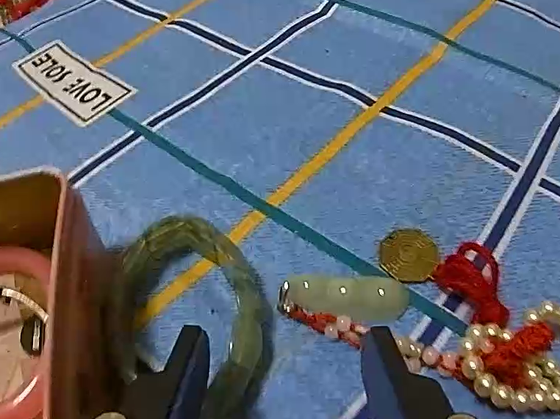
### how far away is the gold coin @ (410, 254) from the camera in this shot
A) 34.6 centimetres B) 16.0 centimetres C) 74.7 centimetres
B

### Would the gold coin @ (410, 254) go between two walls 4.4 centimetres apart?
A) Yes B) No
A

